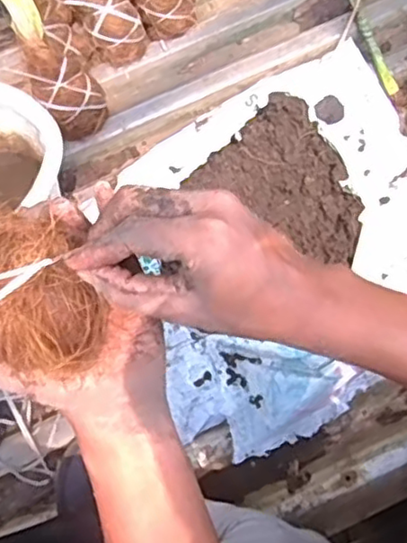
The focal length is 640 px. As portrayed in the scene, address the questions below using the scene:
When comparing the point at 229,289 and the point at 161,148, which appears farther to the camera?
the point at 161,148

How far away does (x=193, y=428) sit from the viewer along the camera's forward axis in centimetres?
71.9

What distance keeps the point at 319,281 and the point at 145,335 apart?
116 millimetres

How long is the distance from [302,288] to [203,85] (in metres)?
0.533

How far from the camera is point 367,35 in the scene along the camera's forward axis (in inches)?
31.57

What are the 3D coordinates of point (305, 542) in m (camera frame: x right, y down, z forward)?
(0.095, 0.245, 0.626)

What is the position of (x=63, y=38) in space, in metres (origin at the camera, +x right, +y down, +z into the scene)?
(-0.180, -0.298, 0.801)

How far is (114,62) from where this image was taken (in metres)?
0.842

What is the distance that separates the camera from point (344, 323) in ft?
1.199

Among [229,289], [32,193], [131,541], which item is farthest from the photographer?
[32,193]

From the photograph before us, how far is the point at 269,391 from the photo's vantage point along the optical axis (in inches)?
27.00

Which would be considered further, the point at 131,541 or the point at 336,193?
the point at 336,193

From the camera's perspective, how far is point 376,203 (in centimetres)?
70.7

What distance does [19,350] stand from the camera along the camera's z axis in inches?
14.26

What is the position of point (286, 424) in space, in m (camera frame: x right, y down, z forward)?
(0.085, 0.154, 0.680)

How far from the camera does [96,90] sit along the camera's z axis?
0.810 metres

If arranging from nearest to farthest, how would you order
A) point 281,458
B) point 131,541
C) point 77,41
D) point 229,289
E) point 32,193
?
point 229,289 < point 131,541 < point 32,193 < point 281,458 < point 77,41

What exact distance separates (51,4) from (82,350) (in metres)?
0.596

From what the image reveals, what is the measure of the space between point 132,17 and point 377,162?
1.205 feet

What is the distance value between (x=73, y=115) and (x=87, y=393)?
19.08 inches

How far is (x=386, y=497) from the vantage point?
0.692 metres

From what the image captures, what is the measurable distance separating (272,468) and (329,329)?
406 mm

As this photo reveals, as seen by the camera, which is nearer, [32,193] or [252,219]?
[252,219]
